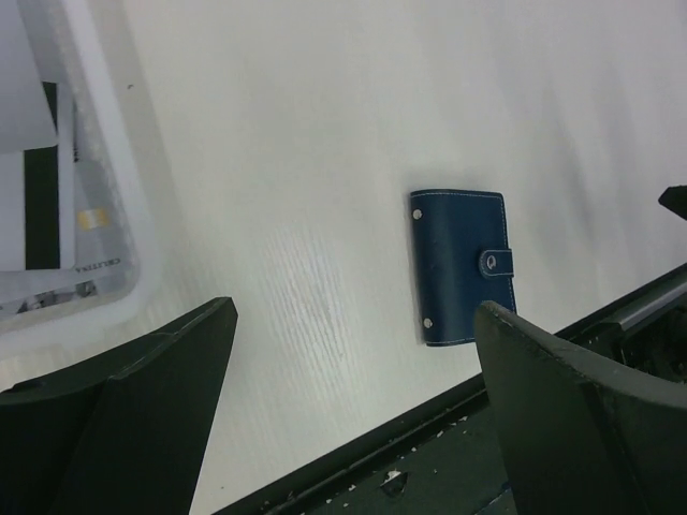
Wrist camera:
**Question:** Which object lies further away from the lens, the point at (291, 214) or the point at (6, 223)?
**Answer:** the point at (291, 214)

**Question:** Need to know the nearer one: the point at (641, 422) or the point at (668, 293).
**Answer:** the point at (641, 422)

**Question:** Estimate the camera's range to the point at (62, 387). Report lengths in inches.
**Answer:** 2.8 in

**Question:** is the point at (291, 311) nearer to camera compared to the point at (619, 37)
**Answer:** yes

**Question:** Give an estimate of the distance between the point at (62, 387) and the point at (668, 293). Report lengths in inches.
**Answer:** 20.7 in

